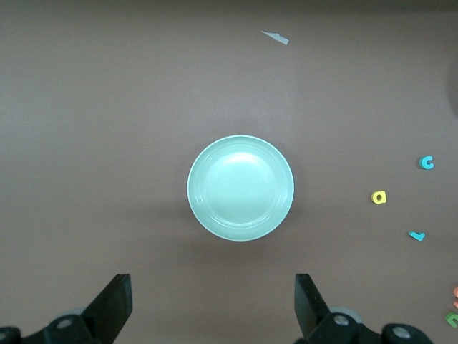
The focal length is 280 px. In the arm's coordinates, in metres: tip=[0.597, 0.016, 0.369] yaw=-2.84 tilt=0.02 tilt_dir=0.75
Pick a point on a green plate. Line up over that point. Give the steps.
Green plate: at (240, 183)
Spot straight below the gripper: (230, 188)
Offset right in the image ≈ 0.020 m
Offset up in the image ≈ 0.010 m
Image right, in the arm's axes = (cos(yaw), sin(yaw)) = (cos(-2.84), sin(-2.84)) = (-0.955, -0.297)
Image up, in the arm's axes = (-sin(yaw), cos(yaw)) = (0.297, -0.955)
Move = offset right × image right + offset up × image up = 0.020 × (-0.955, -0.297) + 0.010 × (0.297, -0.955) = (-0.016, -0.015) m
Target = tip + move = (0.597, 0.016) + (-0.016, -0.015) = (0.581, 0.001) m
Distance to move = √((-0.016)² + (-0.015)²) = 0.022 m
Lined up before moving (within 0.02 m)? 0.022 ≥ 0.02, so no
